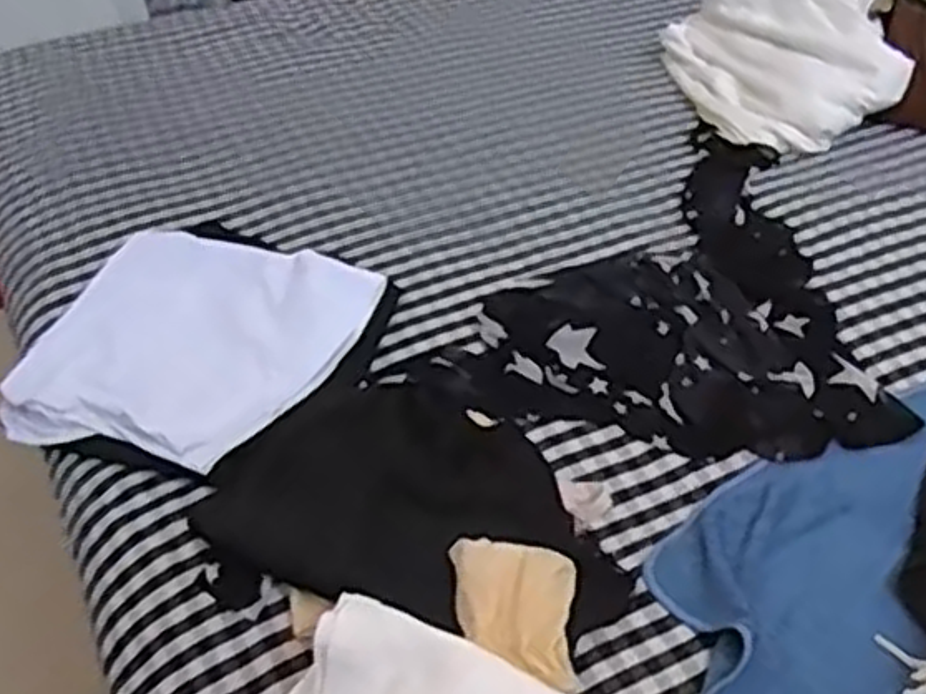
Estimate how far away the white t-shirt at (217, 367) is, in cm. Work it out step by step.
Opposite edges: (0, 424), (389, 282)
Physical size ~ 37.4 cm
Size in pixels = sqrt((389 - 0)**2 + (424 - 282)**2) = 414 px
Focal length ~ 1050 px
Depth = focal length * physical size / size in pixels = 1050 * 37.4 / 414 = 94.9 cm
